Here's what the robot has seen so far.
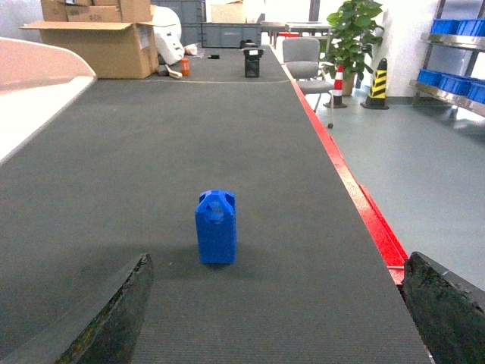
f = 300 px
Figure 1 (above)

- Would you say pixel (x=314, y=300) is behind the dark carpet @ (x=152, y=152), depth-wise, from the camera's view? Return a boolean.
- false
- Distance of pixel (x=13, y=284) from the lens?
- approx. 14.4 in
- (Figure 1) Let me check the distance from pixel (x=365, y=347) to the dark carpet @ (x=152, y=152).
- approx. 23.6 in
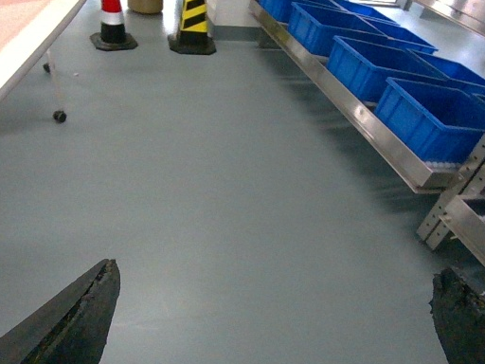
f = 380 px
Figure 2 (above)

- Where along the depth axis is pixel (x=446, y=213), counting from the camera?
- approx. 53.5 in
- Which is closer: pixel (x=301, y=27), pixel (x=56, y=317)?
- pixel (x=56, y=317)
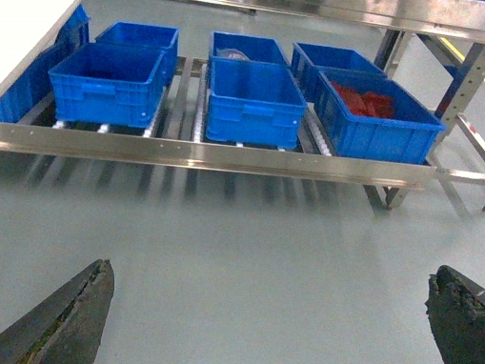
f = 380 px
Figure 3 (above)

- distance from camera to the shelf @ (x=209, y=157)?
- approx. 50.2 in
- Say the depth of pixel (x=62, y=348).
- approx. 3.0 in
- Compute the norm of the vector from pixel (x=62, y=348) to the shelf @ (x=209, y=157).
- approx. 47.6 in
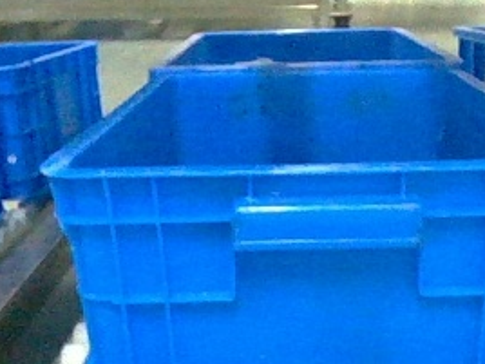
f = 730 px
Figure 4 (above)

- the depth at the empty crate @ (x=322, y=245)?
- approx. 15.6 in
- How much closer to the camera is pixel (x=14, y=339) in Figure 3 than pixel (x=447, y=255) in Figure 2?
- 60.2 in
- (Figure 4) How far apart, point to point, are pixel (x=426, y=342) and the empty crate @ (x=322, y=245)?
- approx. 4.0 in
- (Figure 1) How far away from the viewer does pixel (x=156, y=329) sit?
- approx. 12.4 in
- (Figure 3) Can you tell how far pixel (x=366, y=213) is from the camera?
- approx. 64.6 in
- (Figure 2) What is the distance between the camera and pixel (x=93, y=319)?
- approx. 3.4 in
